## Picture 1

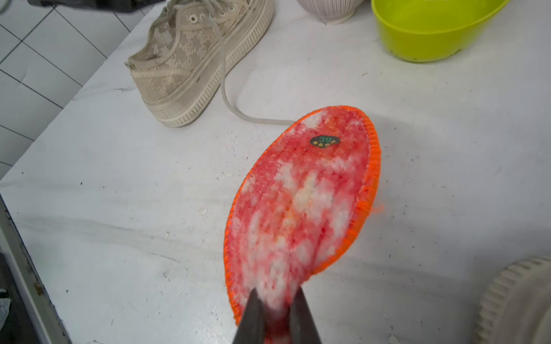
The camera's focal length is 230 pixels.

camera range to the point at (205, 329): 20.5 centimetres
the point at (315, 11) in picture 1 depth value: 28.8 centimetres
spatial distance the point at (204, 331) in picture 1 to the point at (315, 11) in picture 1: 35.2 centimetres
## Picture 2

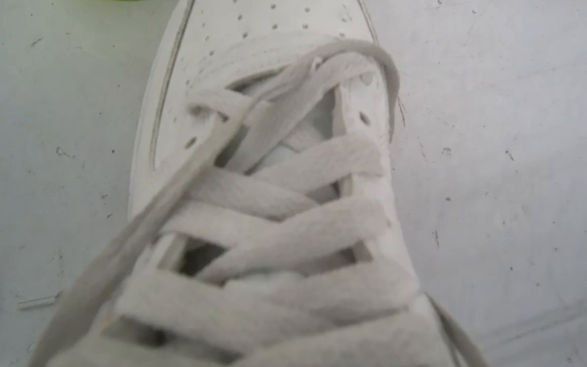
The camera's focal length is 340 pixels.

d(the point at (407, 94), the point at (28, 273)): 19.4 centimetres
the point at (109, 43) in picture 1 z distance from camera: 52.3 centimetres
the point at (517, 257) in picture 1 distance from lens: 15.9 centimetres
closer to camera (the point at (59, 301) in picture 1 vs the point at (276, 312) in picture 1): the point at (276, 312) in picture 1
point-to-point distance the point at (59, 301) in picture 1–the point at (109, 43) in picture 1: 50.4 centimetres
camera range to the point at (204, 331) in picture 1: 20.5 centimetres
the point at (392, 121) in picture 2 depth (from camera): 15.9 centimetres
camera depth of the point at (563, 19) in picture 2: 17.3 centimetres
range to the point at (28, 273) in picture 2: 15.9 centimetres
